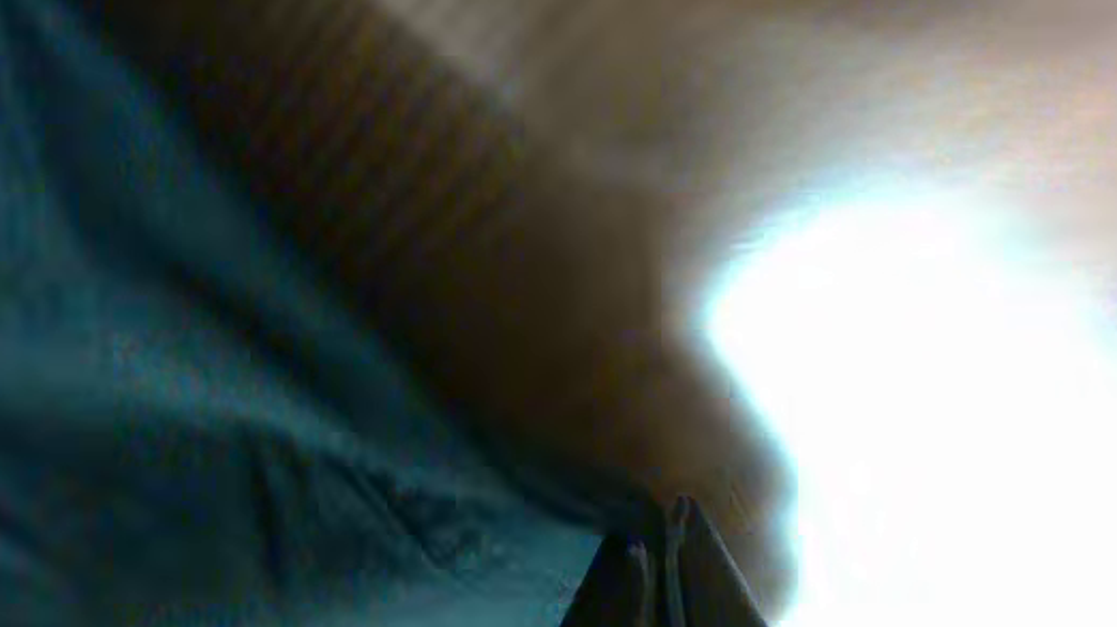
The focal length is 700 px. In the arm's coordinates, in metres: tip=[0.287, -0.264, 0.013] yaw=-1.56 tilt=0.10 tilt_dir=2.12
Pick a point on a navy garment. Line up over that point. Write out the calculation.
Navy garment: pixel (255, 529)
Where the gripper would land: (667, 442)
Offset right in the image ≈ -0.079 m
Offset up in the image ≈ -0.026 m
Image right, in the arm's axes = (cos(yaw), sin(yaw)) = (cos(-1.56), sin(-1.56)) = (0.011, -1.000)
Image up, in the arm's axes = (-sin(yaw), cos(yaw)) = (1.000, 0.011)
Move = offset right × image right + offset up × image up = -0.079 × (0.011, -1.000) + (-0.026) × (1.000, 0.011) = (-0.027, 0.079) m
New position = tip + move = (0.287, -0.264) + (-0.027, 0.079) = (0.260, -0.185) m
Length of the move = √((-0.027)² + 0.079²) = 0.083 m
Lined up to begin with (within 0.02 m)? 0.083 ≥ 0.02, so no
